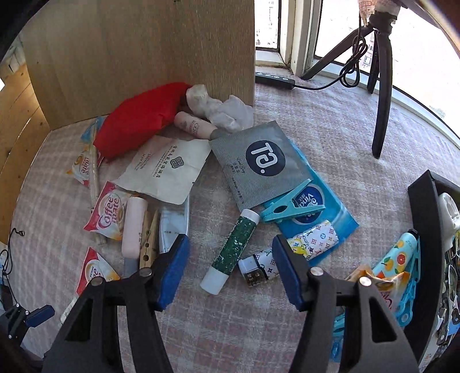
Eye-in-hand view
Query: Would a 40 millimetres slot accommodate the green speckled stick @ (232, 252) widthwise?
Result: Yes
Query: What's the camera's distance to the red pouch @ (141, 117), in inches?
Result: Close to 6.0 inches.
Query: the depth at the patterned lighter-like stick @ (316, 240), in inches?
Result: The patterned lighter-like stick @ (316, 240) sits about 4.8 inches away.
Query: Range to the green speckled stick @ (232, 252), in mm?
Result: Maybe 123 millimetres.
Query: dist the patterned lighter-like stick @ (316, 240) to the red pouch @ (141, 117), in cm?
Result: It's about 19.6 centimetres.
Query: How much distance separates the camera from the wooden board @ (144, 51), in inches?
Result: Around 6.1 inches.
